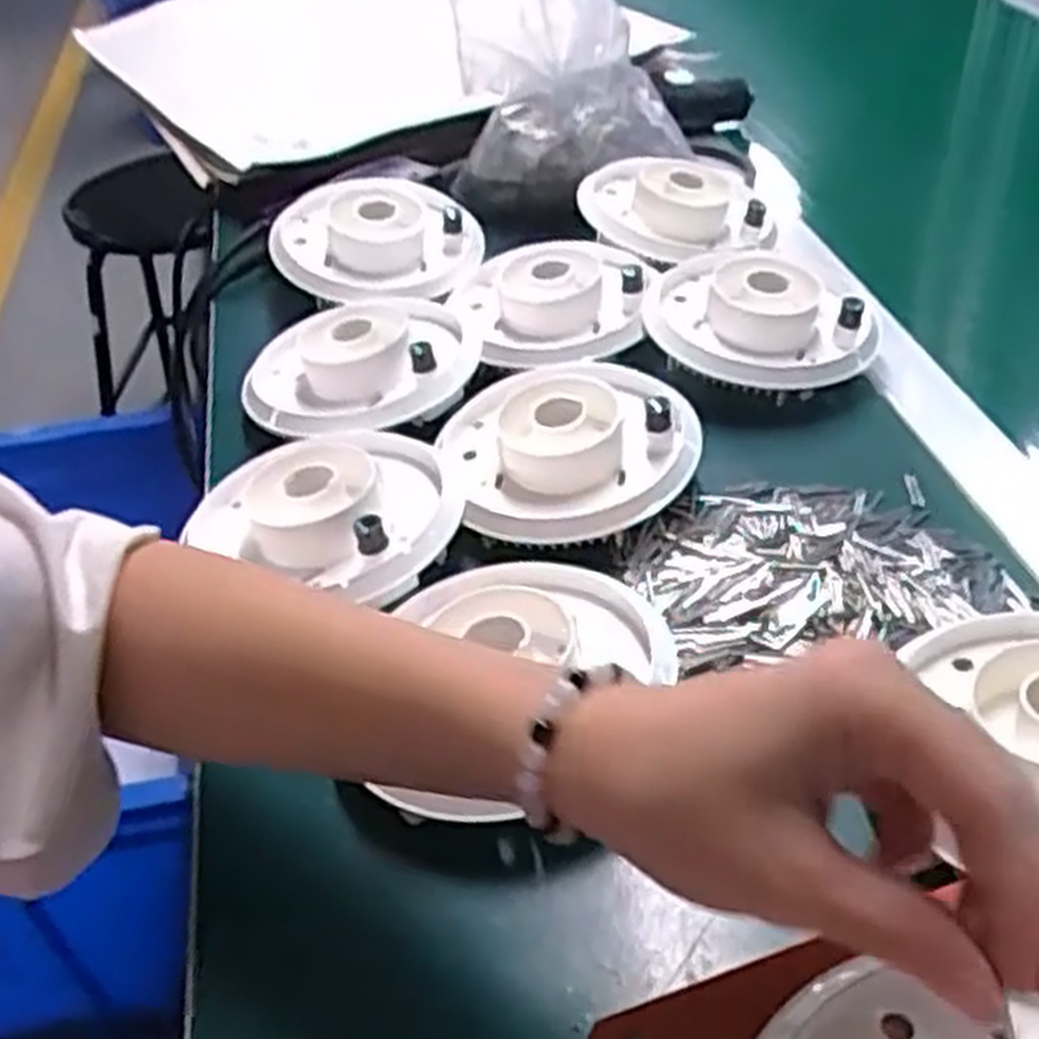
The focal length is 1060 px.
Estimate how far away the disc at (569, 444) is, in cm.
49.2
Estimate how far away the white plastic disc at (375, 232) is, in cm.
63.5
